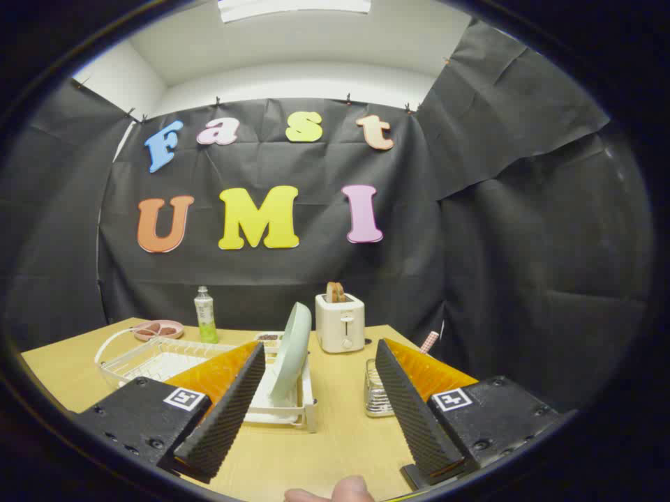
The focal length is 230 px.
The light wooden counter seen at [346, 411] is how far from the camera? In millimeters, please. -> Roughly 283 mm from the viewpoint.
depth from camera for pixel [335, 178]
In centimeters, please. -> The camera is 99.3 cm from pixel [335, 178].
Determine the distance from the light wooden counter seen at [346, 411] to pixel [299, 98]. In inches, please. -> Approximately 59.0 in.
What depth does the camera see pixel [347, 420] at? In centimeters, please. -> Around 25.6 cm.
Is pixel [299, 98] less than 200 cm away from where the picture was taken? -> Yep
